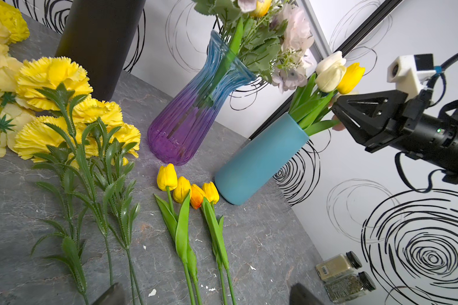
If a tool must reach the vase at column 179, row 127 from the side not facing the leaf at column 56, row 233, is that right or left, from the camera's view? right
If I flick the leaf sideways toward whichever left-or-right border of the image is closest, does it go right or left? left
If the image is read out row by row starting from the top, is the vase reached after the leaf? no
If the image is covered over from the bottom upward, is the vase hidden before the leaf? no
